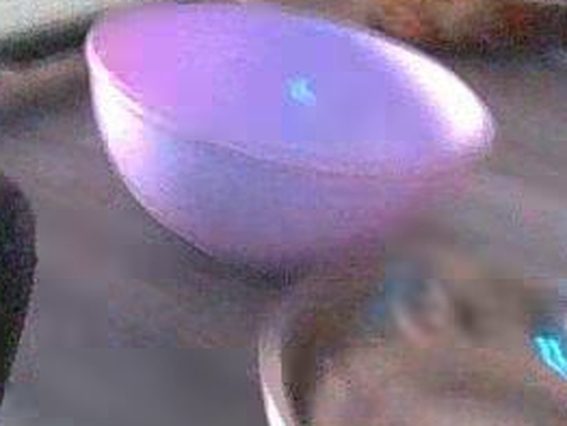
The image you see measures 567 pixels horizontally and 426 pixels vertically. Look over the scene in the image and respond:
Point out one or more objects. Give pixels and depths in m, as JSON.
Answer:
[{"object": "lilac bowl", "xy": [282, 122], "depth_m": 0.345}]

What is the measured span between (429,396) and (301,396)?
0.038 metres

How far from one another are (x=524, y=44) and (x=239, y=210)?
0.374m

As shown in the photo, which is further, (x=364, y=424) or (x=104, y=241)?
(x=104, y=241)

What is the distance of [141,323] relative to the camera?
0.872ft

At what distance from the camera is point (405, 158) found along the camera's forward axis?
0.316m

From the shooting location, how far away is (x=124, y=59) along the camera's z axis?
1.005 ft

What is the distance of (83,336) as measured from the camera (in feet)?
0.843

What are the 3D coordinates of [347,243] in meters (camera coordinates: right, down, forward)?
(0.018, 0.009, 0.260)

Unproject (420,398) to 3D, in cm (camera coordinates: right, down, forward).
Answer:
(3.9, 5.3, 25.4)

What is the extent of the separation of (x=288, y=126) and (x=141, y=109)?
0.104 m

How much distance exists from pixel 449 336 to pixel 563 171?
187 millimetres

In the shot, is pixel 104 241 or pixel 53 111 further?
pixel 53 111

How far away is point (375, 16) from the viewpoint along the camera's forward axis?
53.4cm

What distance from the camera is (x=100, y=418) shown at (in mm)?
231

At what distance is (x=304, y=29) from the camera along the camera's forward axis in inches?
13.87

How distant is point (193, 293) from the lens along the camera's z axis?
0.925 feet

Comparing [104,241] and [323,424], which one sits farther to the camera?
[104,241]
